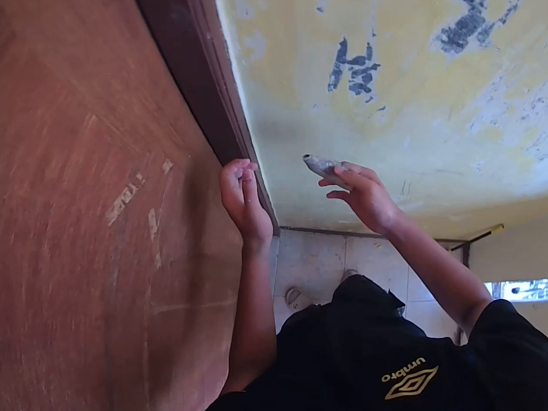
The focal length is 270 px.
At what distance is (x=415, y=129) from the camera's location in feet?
1.461

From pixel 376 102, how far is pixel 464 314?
1.273 feet

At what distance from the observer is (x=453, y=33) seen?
0.729ft

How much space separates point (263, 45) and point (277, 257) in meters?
1.268

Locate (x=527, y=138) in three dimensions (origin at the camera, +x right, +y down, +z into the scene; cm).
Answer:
(51.9, -13.8, 35.2)

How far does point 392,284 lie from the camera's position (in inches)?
54.10

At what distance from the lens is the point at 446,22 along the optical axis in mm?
211

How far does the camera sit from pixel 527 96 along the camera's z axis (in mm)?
256

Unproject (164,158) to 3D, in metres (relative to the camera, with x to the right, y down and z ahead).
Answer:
(-0.153, -0.063, 0.344)

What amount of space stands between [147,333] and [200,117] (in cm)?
34.9

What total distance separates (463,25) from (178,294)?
575 mm

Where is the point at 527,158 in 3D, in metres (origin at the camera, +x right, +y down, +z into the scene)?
(0.588, -0.109, 0.407)

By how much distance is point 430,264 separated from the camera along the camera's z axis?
37.2 centimetres

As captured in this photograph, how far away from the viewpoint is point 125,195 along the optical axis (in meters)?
0.266

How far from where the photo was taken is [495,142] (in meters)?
0.401

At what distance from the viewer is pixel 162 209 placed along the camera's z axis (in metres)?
0.356

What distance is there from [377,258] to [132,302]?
1407mm
